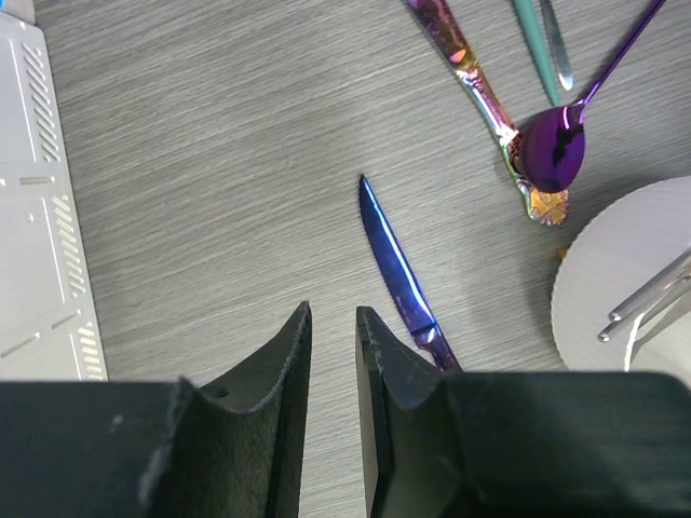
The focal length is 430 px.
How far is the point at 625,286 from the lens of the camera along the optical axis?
188 mm

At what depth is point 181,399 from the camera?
1.30 inches

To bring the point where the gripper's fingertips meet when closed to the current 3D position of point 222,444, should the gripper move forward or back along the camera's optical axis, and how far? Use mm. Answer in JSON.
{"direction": "back", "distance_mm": 107}

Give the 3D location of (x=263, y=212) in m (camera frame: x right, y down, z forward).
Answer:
(-0.050, -0.030, 0.259)

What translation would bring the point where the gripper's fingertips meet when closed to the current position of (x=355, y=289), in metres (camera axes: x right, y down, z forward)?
(0.009, 0.000, 0.121)

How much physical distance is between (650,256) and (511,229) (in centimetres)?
8.8

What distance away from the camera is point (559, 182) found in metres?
0.234

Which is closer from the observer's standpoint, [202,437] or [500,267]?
[202,437]

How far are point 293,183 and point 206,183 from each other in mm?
52

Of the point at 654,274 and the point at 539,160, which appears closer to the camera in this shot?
the point at 654,274

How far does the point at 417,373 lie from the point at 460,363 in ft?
0.694

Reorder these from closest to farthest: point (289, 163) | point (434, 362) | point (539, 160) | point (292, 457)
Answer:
point (292, 457)
point (539, 160)
point (289, 163)
point (434, 362)

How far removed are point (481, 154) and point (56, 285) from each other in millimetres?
257

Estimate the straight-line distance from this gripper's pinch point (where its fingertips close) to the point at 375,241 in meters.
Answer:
0.118

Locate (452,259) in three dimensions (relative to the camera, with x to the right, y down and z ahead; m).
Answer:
(0.067, -0.001, 0.267)

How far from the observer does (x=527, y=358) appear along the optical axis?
0.926 ft

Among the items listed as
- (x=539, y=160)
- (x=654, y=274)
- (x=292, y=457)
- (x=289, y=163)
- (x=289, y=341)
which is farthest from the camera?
(x=289, y=163)

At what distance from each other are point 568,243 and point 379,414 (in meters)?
0.242

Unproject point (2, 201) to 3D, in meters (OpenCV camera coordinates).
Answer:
(-0.166, -0.029, 0.203)

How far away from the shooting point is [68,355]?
0.246m

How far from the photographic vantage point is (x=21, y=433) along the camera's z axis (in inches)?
1.22

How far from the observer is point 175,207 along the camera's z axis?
0.846 feet

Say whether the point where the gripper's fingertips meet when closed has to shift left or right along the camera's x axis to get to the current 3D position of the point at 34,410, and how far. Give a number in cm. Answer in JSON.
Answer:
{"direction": "left", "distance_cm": 2.1}

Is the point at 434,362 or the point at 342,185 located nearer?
the point at 342,185

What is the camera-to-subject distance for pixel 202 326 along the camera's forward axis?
0.904ft

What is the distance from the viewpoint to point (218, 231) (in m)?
0.262

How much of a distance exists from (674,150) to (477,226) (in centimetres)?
12.5
